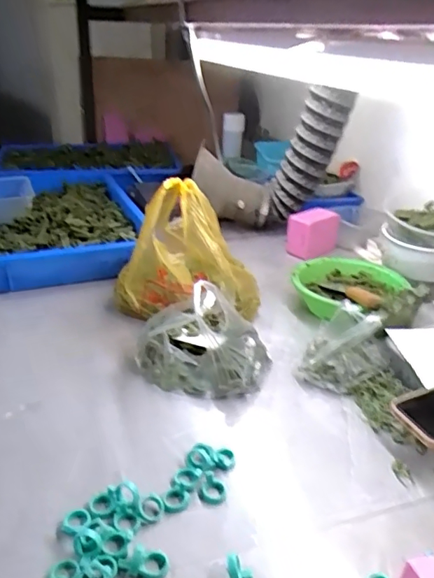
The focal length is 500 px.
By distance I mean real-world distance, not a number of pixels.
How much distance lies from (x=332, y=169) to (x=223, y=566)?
105.9 cm

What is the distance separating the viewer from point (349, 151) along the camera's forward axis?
1265 millimetres

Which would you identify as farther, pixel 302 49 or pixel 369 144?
pixel 369 144

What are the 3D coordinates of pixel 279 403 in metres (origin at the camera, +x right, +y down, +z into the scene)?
(0.086, 0.159, 0.690)

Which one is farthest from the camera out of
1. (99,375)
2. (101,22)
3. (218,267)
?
(101,22)

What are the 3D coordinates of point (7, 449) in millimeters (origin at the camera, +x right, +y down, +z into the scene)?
(-257, 197, 599)

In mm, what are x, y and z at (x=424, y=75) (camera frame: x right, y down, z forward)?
(425, -438, 1075)

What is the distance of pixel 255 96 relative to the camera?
164.2 cm

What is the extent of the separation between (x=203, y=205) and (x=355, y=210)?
592mm

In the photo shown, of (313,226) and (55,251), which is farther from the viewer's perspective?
(313,226)

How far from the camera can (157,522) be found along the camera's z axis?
0.504 meters

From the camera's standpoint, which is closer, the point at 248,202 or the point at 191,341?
the point at 191,341

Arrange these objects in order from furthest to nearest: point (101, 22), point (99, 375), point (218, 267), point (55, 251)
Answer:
point (101, 22) > point (55, 251) > point (218, 267) > point (99, 375)

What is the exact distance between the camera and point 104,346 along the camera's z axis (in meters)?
0.798

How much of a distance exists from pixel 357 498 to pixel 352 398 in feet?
0.574

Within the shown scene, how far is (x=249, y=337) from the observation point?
73.7 cm

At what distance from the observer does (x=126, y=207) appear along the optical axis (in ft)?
4.059

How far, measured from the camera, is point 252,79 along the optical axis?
60.48 inches

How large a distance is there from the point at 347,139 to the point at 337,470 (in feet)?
2.881

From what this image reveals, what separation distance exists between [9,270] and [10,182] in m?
0.593

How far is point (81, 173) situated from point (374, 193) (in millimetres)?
808

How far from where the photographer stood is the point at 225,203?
124.6cm

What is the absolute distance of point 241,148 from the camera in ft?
6.077
